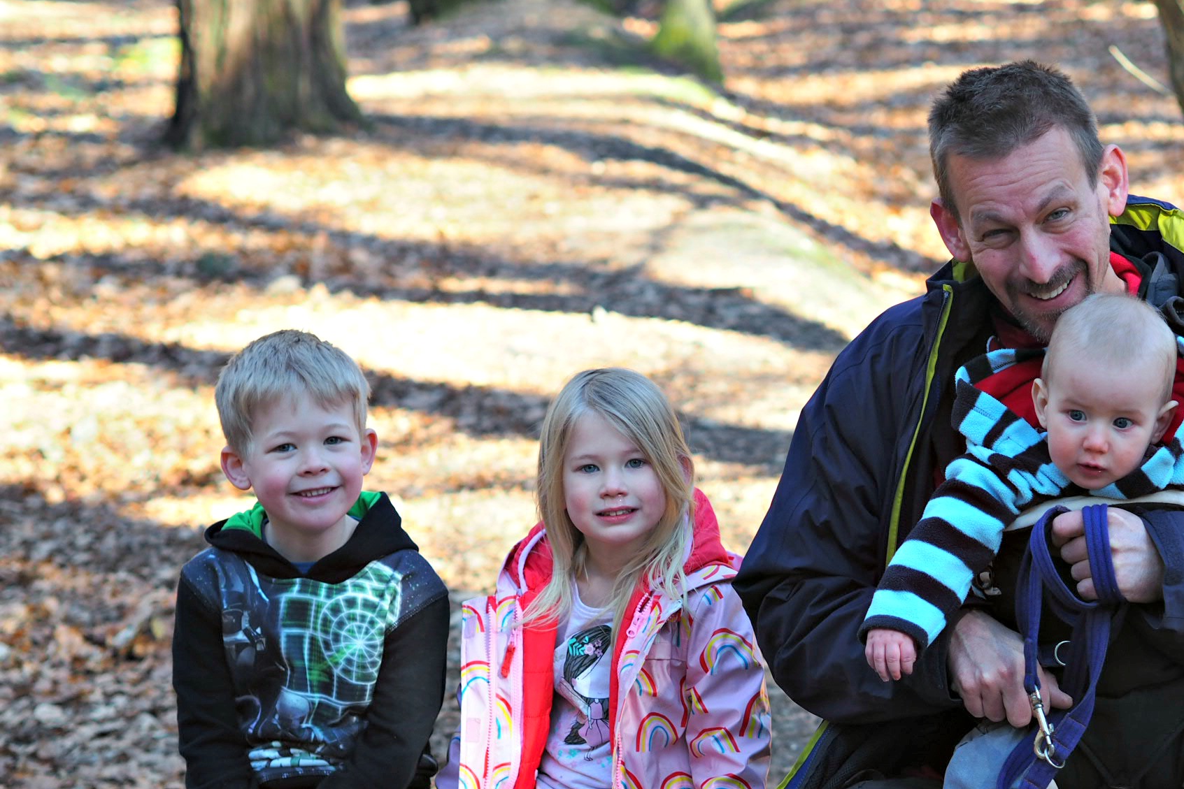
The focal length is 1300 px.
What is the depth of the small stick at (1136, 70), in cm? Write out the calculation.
Edges: (1108, 45), (1172, 96)
Real span: about 41.5 cm
Apparent span = sqrt((1172 - 1108)^2 + (96 - 45)^2) = 82 px
Distance from the camera = focal length * real span / apparent span = 1300 * 41.5 / 82 = 657.9 cm
